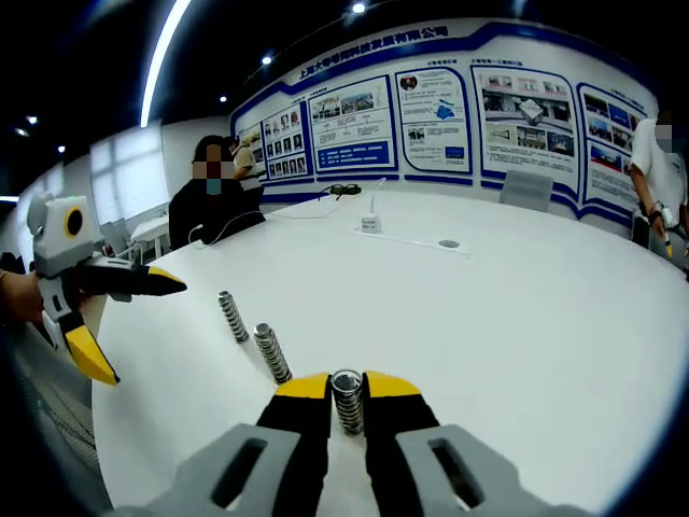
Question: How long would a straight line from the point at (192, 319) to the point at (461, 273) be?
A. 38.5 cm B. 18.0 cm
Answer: A. 38.5 cm

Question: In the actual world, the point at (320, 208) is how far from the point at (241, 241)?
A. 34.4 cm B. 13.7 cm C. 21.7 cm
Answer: A. 34.4 cm

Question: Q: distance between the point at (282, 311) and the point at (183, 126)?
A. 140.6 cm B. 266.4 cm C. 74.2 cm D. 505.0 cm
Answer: D. 505.0 cm

